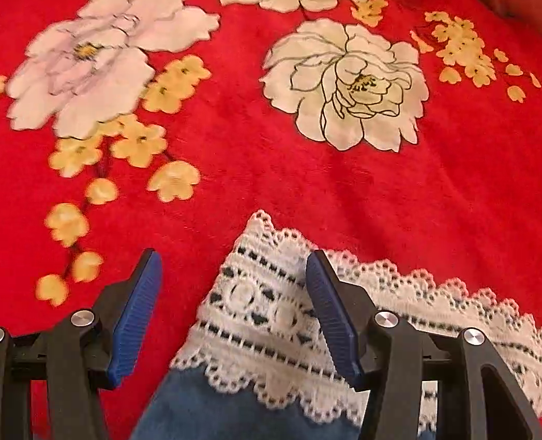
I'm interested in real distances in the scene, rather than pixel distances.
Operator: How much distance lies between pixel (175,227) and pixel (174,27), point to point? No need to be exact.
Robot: 14 centimetres
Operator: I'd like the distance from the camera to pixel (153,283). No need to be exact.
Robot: 11 centimetres
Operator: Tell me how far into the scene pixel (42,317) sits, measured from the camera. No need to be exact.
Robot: 11 centimetres
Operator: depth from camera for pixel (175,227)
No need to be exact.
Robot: 14 centimetres
